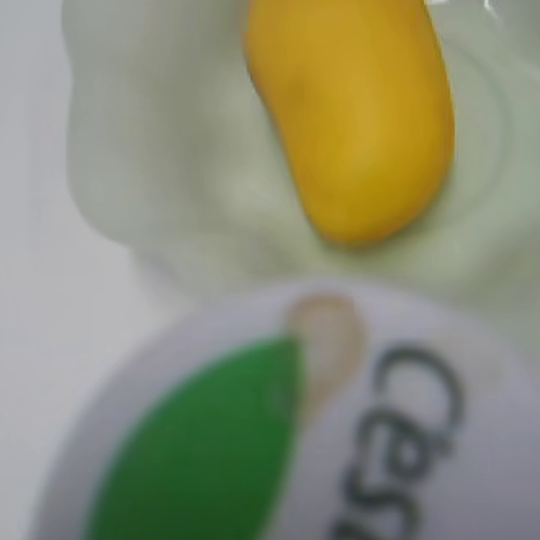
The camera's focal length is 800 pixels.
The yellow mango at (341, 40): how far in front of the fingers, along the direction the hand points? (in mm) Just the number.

149

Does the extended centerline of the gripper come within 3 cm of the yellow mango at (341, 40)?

no

